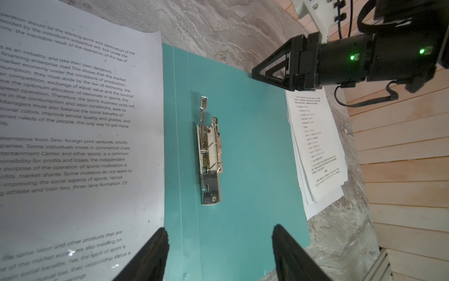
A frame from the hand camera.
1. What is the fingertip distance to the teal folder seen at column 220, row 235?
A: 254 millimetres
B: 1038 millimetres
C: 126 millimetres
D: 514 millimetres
C
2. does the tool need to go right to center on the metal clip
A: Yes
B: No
B
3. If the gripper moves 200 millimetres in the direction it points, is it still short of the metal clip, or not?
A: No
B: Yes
A
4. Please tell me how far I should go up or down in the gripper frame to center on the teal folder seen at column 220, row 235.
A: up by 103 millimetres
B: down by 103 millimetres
B
